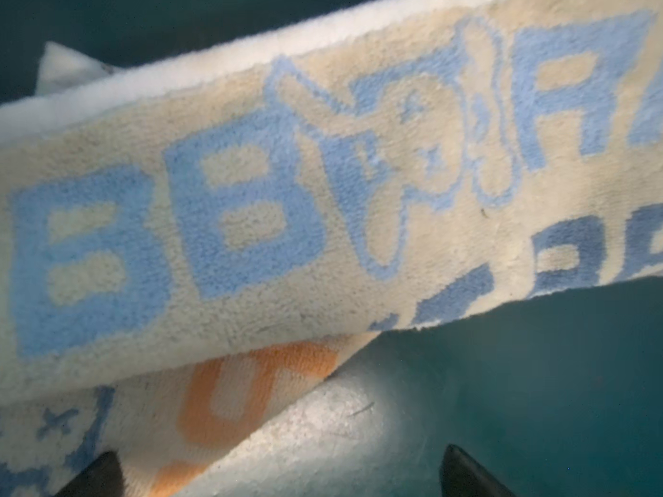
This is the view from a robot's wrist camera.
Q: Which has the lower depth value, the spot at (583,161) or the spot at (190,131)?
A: The spot at (190,131)
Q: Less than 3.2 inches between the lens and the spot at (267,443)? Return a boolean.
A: False
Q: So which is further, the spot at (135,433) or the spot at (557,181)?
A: The spot at (557,181)
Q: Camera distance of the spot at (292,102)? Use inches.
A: 3.8 inches
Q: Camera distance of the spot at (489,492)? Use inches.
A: 3.1 inches
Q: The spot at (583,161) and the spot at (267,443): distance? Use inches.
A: 6.3 inches
